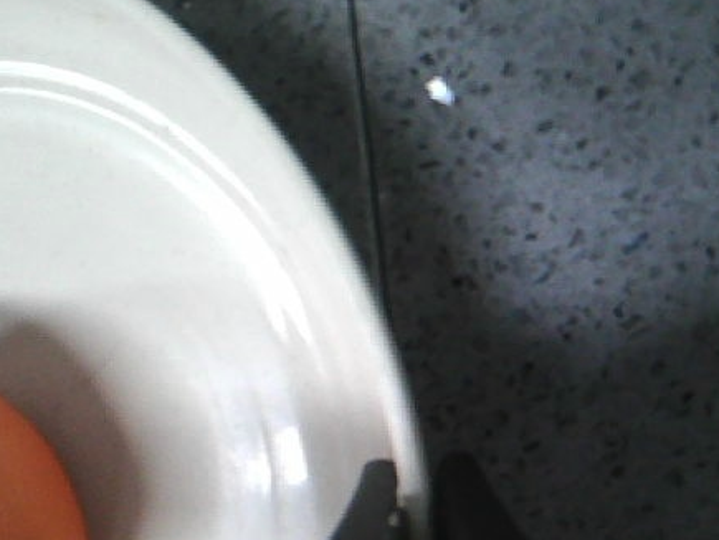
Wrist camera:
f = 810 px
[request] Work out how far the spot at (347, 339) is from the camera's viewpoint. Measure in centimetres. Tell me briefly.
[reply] Roughly 13.1cm.
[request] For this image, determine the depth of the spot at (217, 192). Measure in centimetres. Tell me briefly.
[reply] It's roughly 14.3cm from the lens.
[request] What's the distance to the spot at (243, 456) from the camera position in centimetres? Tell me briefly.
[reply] Depth: 14.5cm.
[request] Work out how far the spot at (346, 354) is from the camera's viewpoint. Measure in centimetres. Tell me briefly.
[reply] It's about 13.2cm away.
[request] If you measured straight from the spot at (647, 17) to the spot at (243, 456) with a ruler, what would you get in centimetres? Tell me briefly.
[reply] Estimated: 9.9cm.
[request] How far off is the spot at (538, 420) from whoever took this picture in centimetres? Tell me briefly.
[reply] It's roughly 13.2cm from the lens.
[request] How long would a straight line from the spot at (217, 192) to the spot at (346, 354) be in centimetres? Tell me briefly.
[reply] Somewhere around 3.6cm.
